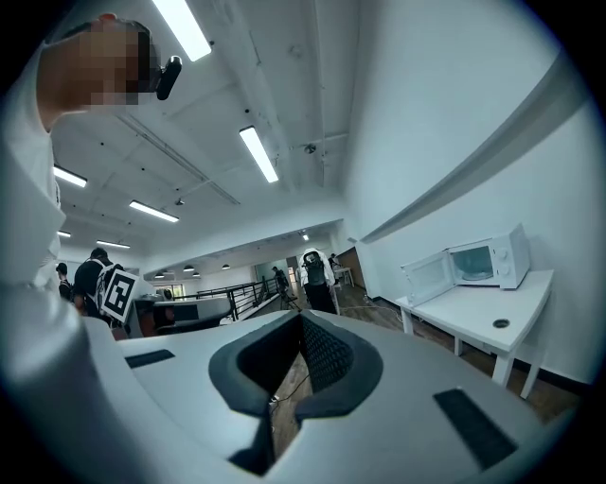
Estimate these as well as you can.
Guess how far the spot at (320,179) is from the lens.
11.2 feet.
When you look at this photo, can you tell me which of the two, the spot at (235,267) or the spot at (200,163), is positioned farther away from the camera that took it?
The spot at (235,267).
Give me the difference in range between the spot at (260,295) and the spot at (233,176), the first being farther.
5.4 feet.
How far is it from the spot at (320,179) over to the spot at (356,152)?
4.8 feet.
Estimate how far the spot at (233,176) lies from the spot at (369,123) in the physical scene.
8.8 feet.
